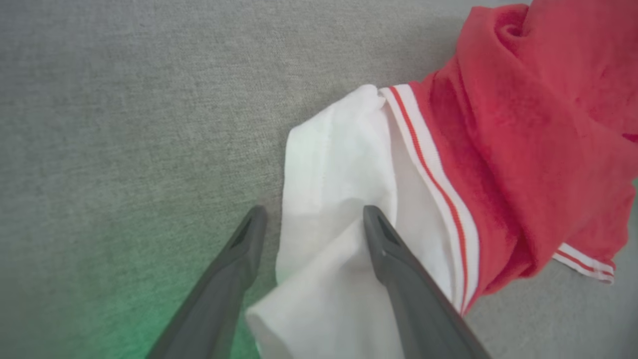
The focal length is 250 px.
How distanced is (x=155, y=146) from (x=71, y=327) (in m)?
0.075

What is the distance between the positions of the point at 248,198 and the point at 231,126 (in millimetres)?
38

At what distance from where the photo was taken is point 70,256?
89mm

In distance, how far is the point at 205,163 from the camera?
114mm

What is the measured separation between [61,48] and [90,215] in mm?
83

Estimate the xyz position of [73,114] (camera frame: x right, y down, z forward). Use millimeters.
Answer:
(-107, -24, 103)

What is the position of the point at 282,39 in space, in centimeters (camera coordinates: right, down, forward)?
(-2.1, -8.0, 15.0)

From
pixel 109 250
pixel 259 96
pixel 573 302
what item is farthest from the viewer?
pixel 573 302

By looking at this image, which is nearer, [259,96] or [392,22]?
[259,96]

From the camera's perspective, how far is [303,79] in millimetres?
145

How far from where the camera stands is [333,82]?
152 millimetres

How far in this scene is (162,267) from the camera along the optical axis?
0.321 ft

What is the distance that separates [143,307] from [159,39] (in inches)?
4.99

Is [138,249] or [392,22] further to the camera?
[392,22]

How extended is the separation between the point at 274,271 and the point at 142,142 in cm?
8.3

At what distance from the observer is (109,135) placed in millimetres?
105

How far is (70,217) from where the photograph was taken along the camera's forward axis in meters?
0.093

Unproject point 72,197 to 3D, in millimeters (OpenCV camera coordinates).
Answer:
(-99, 11, 95)

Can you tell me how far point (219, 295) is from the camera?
0.066 metres

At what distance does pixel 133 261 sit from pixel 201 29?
121mm

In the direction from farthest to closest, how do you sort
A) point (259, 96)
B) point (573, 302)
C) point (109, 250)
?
point (573, 302) > point (259, 96) > point (109, 250)

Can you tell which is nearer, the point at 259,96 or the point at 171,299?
the point at 171,299

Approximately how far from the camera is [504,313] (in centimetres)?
14.9
